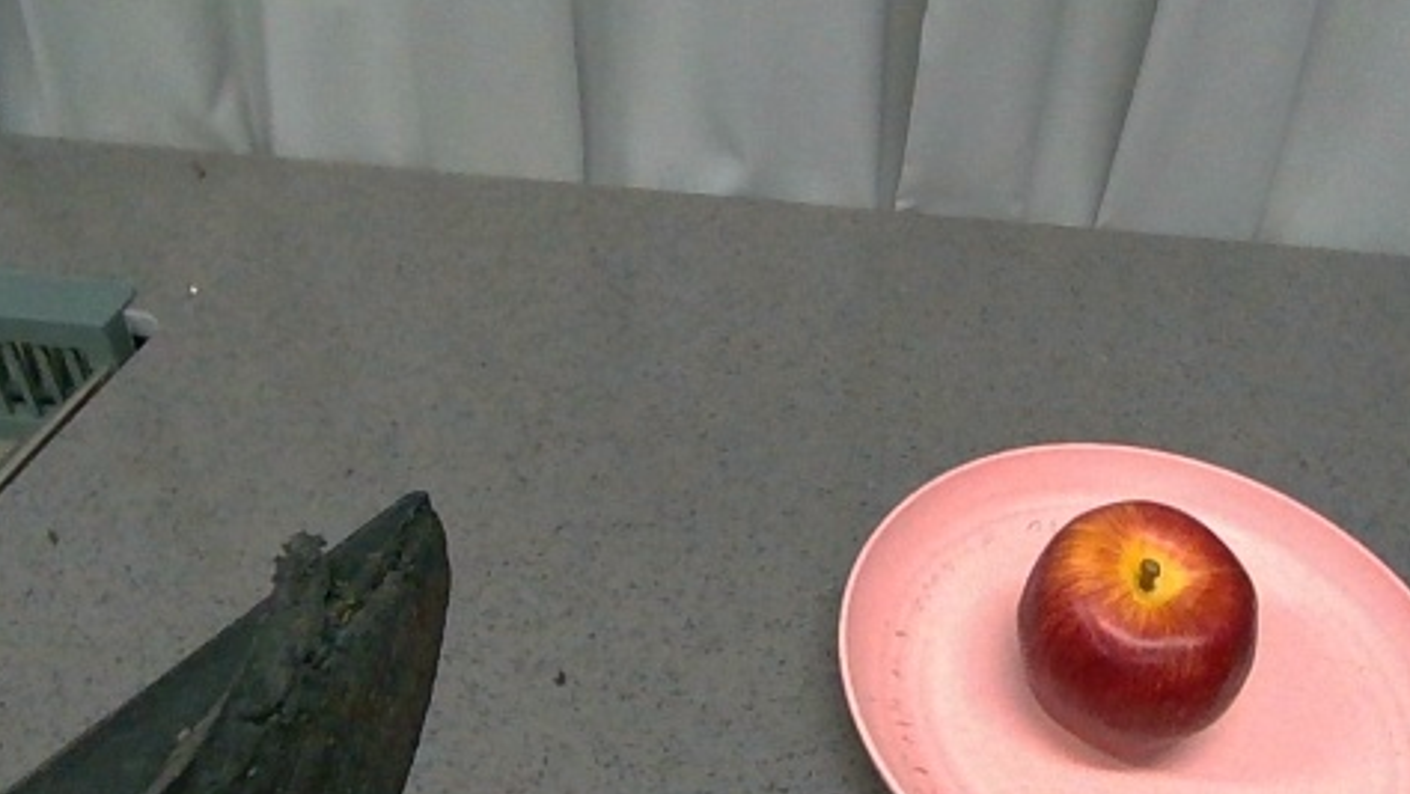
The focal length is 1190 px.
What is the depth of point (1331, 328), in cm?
66.7
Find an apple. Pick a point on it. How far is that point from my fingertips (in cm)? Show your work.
Where the fingertips would meet: at (942, 537), depth ≈ 10.2 cm
Apple: at (1137, 617), depth ≈ 37.9 cm
Ahead = object depth − fingertip depth = 37.9 − 10.2 = 27.7 cm
Right of the fingertips ≈ 9.1 cm
Down from the fingertips ≈ 7.6 cm
Total distance = √(ahead² + right² + down²) = √(27.7² + 9.1² + 7.6²) = 30.1 cm
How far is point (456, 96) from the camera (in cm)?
72.7
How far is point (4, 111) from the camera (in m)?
0.769
